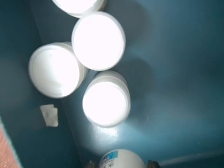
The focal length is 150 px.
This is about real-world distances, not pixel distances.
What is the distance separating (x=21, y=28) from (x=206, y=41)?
0.142 metres

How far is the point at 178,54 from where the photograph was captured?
128 millimetres

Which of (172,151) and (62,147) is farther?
(172,151)

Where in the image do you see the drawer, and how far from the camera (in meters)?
(218, 70), 0.131 meters

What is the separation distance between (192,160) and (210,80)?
8.0 cm

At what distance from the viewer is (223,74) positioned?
13.1 centimetres

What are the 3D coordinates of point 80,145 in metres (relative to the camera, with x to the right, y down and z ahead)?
(-0.031, 0.057, 0.152)

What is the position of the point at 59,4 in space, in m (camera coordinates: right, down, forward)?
(-0.030, -0.042, 0.091)

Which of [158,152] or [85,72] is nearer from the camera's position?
[85,72]

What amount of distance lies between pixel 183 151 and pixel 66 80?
134 millimetres

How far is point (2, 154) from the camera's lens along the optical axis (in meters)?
0.160

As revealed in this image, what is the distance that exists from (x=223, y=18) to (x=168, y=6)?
0.158ft

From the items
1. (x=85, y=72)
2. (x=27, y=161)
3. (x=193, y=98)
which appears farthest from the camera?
(x=193, y=98)

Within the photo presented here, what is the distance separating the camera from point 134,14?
12.1cm

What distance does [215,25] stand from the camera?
122 millimetres

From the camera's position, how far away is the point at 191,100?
13.9 centimetres

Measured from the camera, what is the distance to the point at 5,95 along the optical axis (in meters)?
0.083

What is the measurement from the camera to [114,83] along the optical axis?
0.325 feet
